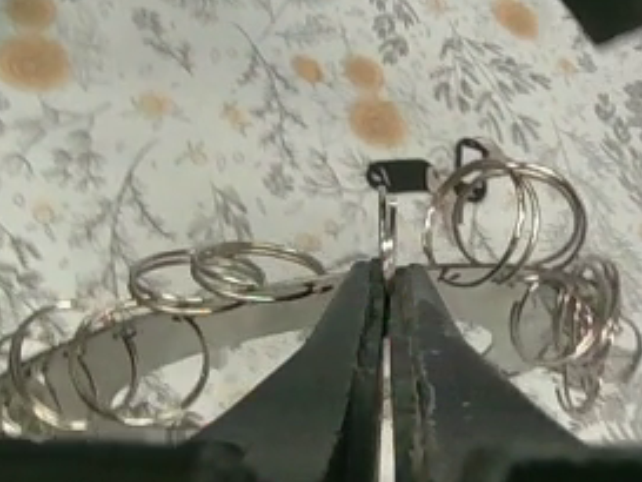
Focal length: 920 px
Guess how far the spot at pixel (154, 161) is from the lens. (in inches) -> 19.4
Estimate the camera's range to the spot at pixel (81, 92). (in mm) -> 501
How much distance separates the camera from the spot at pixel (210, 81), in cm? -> 53.6
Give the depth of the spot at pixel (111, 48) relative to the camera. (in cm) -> 52.4
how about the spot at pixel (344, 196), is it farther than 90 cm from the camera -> No.
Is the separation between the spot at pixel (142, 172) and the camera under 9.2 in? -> No.
